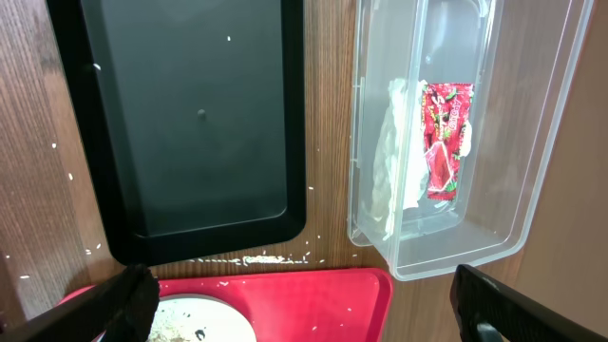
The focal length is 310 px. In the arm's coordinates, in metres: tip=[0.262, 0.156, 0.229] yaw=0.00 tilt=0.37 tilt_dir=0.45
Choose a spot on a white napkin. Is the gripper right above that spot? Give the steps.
White napkin: pixel (389, 162)
Going straight down, the gripper lands at: (226, 137)
Offset right in the picture ≈ 0.148 m
Offset up in the picture ≈ -0.020 m
Picture right, in the arm's axes = (cos(yaw), sin(yaw)) = (cos(0.00), sin(0.00)) = (1.000, 0.000)
Picture up, in the arm's axes = (-sin(yaw), cos(yaw)) = (0.000, 1.000)
Move = offset right × picture right + offset up × picture up = 0.148 × (1.000, 0.000) + (-0.020) × (0.000, 1.000) = (0.148, -0.020) m
New position = tip + move = (0.262, 0.156) + (0.148, -0.020) = (0.410, 0.136) m
Distance to move = √(0.148² + (-0.020)²) = 0.149 m
Lined up (within 0.02 m)? 0.149 ≥ 0.02, so no
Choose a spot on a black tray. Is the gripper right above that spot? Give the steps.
Black tray: pixel (190, 123)
Going straight down, the gripper lands at: (226, 137)
Offset right in the picture ≈ -0.034 m
Offset up in the picture ≈ 0.015 m
Picture right, in the arm's axes = (cos(yaw), sin(yaw)) = (cos(0.00), sin(0.00)) = (1.000, 0.000)
Picture up, in the arm's axes = (-sin(yaw), cos(yaw)) = (0.000, 1.000)
Move = offset right × picture right + offset up × picture up = -0.034 × (1.000, 0.000) + 0.015 × (0.000, 1.000) = (-0.034, 0.015) m
New position = tip + move = (0.262, 0.156) + (-0.034, 0.015) = (0.228, 0.171) m
Distance to move = √((-0.034)² + 0.015²) = 0.037 m
Lined up (within 0.02 m)? 0.037 ≥ 0.02, so no
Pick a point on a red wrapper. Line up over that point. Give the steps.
Red wrapper: pixel (445, 138)
Going straight down, the gripper lands at: (226, 137)
Offset right in the picture ≈ 0.233 m
Offset up in the picture ≈ -0.004 m
Picture right, in the arm's axes = (cos(yaw), sin(yaw)) = (cos(0.00), sin(0.00)) = (1.000, 0.000)
Picture up, in the arm's axes = (-sin(yaw), cos(yaw)) = (0.000, 1.000)
Move = offset right × picture right + offset up × picture up = 0.233 × (1.000, 0.000) + (-0.004) × (0.000, 1.000) = (0.233, -0.004) m
New position = tip + move = (0.262, 0.156) + (0.233, -0.004) = (0.495, 0.152) m
Distance to move = √(0.233² + (-0.004)²) = 0.233 m
Lined up already (within 0.02 m)? 0.233 ≥ 0.02, so no
